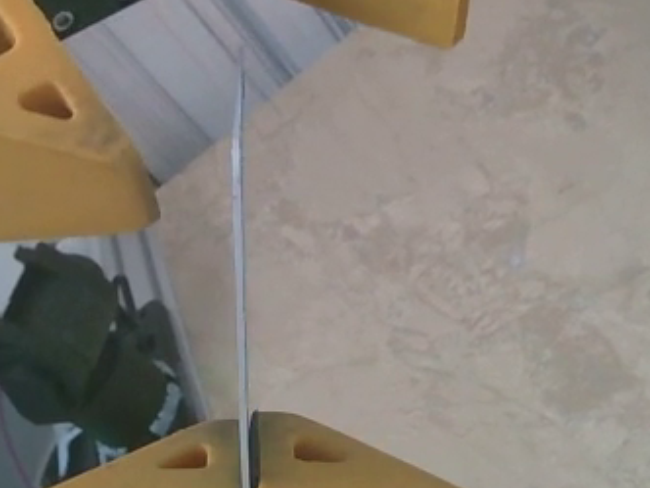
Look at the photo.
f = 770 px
> the spot at pixel <46, 116> vs the spot at pixel <609, 410>, which is further away
A. the spot at pixel <609, 410>
B. the spot at pixel <46, 116>
A
> Between the spot at pixel <455, 383> and the spot at pixel <327, 261>, which is at greater depth?
A. the spot at pixel <455, 383>
B. the spot at pixel <327, 261>
B
> What's the distance to the spot at pixel <598, 312> from the camera position?
A. 40.9cm
B. 77.4cm
A
